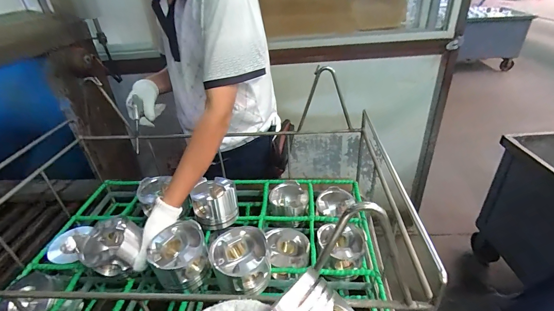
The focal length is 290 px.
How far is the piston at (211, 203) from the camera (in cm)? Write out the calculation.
Edge pixels: (215, 177), (215, 230)
Actual span ≈ 13.4 cm
Apparent span = 230 - 177 = 53 px
Depth = focal length × actual span / apparent span = 290 × 13.4 / 53 = 73.3 cm
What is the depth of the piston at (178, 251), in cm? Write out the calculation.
Edge pixels: (179, 220), (179, 292)
Actual span ≈ 14.5 cm
Apparent span = 292 - 220 = 72 px
Depth = focal length × actual span / apparent span = 290 × 14.5 / 72 = 58.4 cm
